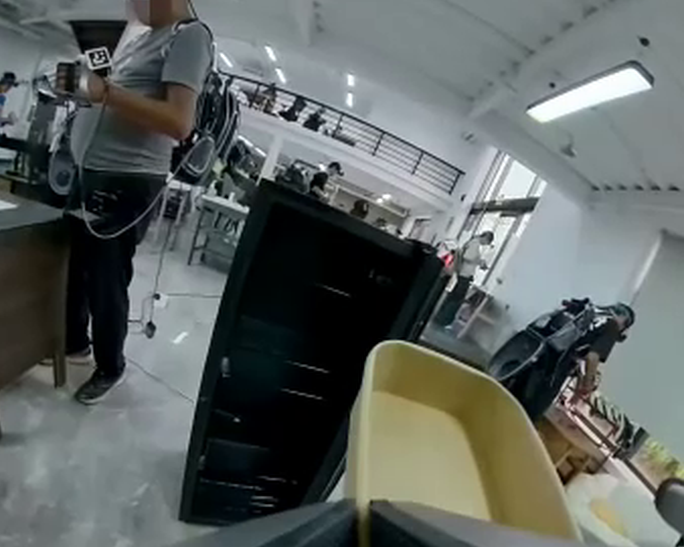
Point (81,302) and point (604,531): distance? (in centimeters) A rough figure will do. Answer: about 303 cm
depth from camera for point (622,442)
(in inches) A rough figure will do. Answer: about 65 in
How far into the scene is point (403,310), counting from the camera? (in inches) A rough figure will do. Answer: about 25 in
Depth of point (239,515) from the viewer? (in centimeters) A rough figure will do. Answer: about 77 cm
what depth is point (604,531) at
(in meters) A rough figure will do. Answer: about 1.02 m
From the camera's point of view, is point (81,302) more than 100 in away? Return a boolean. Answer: false
